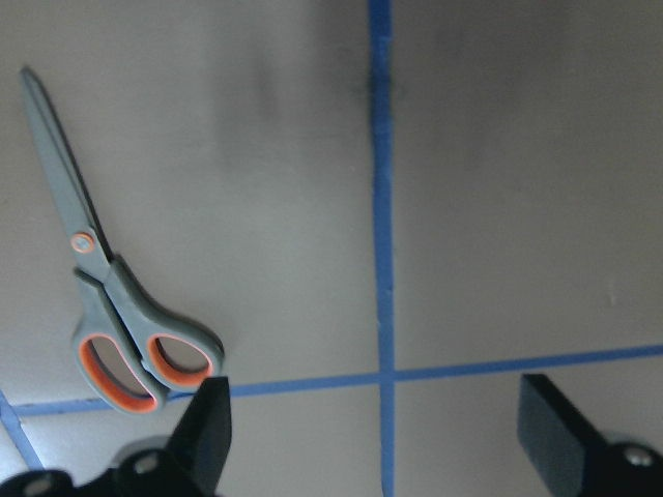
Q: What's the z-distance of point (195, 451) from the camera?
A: 4.4 inches
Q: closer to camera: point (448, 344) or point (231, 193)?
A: point (231, 193)
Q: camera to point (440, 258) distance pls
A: 10.9 inches
